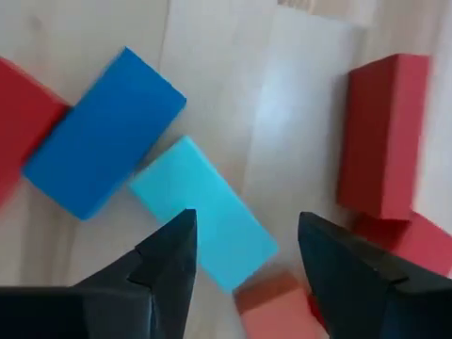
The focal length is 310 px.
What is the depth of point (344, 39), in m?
0.136
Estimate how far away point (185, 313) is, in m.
0.090
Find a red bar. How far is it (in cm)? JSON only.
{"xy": [414, 239], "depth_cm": 11.9}
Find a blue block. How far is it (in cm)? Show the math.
Pixel: (88, 156)
Endpoints: (53, 197), (158, 74)
Span in the image = √((158 - 53)² + (197 - 74)²) = 162 px
Actual span ≈ 5.9 cm
Depth = focal length · actual span / span in the image = 310 · 5.9 / 162 = 11.3 cm
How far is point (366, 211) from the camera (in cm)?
12.4
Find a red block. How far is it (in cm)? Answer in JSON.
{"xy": [4, 112], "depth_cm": 10.8}
